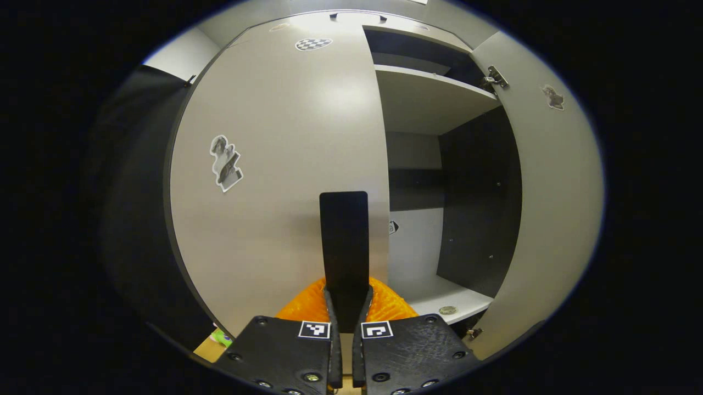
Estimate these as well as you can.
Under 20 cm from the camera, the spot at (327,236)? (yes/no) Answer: Yes.
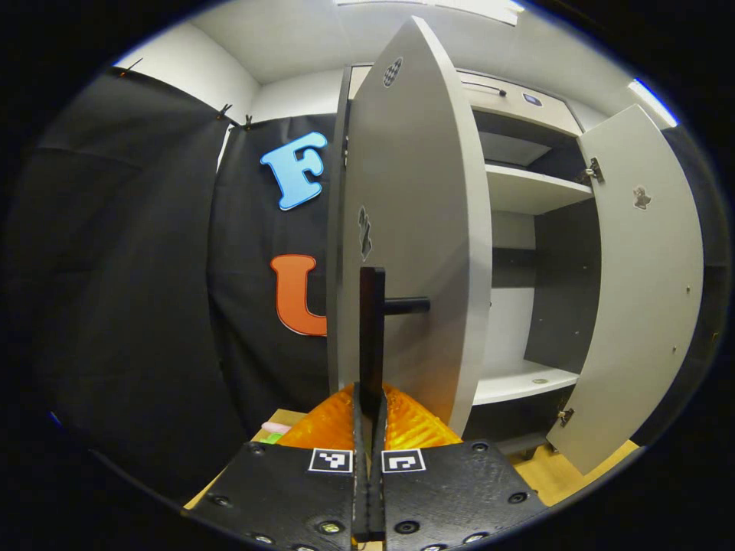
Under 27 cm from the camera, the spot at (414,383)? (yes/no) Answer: Yes.
